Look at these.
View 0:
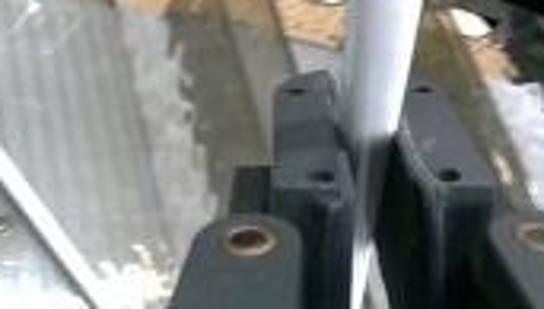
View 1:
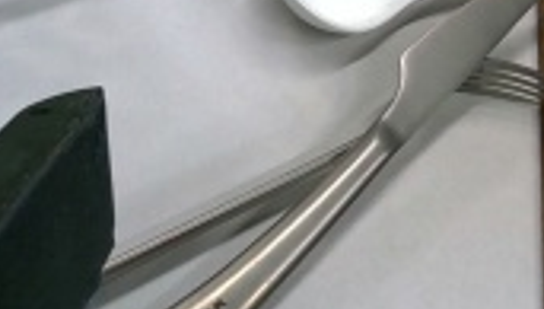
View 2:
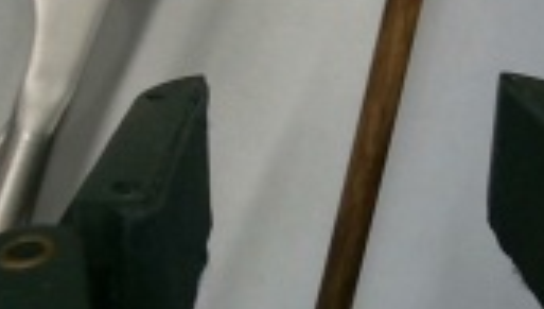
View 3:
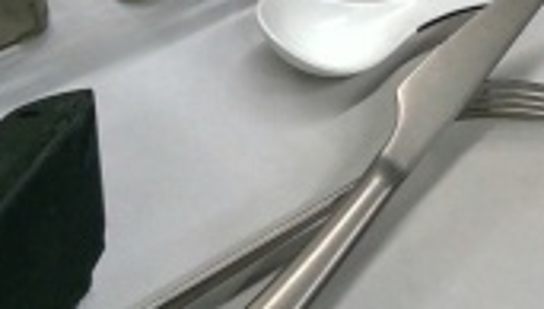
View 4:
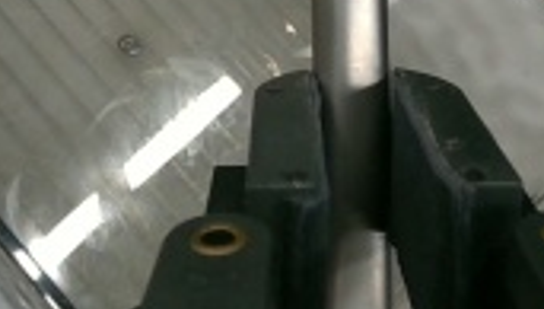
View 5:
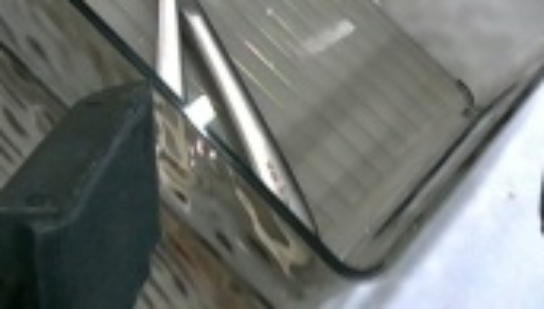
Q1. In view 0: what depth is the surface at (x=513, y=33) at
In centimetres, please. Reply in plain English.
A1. 56.3 cm.

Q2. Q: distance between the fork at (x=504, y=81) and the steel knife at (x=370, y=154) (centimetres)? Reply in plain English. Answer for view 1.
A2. Somewhere around 9.4 cm.

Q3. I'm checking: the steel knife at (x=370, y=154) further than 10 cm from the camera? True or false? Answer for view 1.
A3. true

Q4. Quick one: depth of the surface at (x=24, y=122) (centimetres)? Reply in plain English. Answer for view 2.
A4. Looks like 14.4 cm.

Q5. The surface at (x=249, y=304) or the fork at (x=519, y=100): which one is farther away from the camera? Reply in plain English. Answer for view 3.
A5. The fork at (x=519, y=100) is the more distant one.

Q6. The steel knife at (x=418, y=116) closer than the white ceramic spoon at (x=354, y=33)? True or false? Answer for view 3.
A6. true

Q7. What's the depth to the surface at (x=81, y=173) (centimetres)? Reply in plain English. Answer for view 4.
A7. 21.3 cm.

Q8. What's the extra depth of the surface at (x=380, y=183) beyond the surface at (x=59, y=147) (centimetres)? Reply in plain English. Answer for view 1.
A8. Something like 14.6 cm.

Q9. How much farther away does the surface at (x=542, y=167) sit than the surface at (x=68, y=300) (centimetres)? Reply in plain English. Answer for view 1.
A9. My estimate is 17.0 cm.

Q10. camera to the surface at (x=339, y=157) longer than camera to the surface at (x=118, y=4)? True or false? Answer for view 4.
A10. false

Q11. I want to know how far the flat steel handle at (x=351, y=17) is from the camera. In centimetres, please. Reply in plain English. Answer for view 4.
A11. Estimated at 8.8 cm.

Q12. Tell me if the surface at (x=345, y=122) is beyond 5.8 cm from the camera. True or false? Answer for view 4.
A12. true

